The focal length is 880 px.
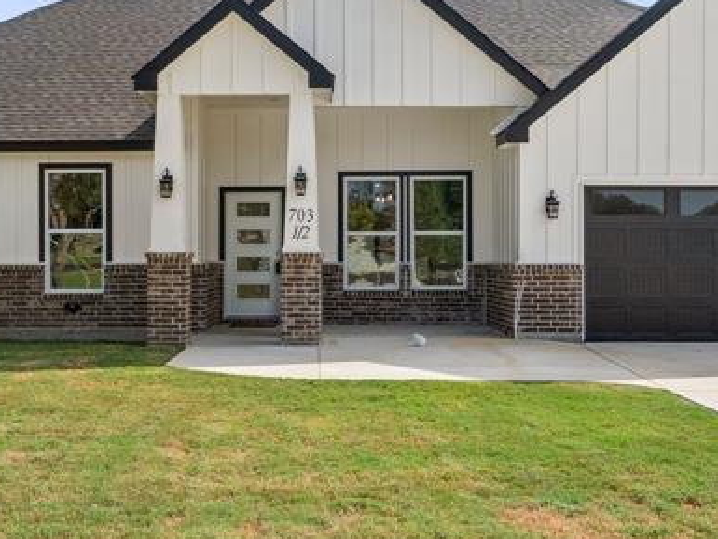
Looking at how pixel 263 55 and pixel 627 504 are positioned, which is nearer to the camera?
pixel 627 504

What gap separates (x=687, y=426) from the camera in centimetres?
729

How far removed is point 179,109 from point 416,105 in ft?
12.4

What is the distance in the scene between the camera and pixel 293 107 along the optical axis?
12886 mm

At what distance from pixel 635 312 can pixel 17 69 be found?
11333mm

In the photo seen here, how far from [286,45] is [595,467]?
27.6 ft

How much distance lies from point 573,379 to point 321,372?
109 inches

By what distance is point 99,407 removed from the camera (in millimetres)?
7850

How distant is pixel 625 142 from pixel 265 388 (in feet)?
24.4

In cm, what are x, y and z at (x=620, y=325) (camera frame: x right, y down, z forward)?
(396, 86, 1379)

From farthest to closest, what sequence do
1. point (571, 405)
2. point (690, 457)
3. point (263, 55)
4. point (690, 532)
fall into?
1. point (263, 55)
2. point (571, 405)
3. point (690, 457)
4. point (690, 532)

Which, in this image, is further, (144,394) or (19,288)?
(19,288)

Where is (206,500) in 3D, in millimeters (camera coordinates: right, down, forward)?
(-894, 1343, 5082)

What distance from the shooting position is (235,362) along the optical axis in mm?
10889

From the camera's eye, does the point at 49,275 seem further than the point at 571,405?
Yes

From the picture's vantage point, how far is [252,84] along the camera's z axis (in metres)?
12.7

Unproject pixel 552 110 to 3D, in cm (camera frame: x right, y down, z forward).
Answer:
(289, -238, 1352)

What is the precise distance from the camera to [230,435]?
6805 mm

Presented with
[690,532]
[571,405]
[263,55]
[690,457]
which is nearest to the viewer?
[690,532]

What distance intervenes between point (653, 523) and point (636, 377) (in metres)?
5.54

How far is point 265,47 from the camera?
12661 millimetres

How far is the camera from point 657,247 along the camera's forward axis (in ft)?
45.2

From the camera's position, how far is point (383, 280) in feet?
52.5
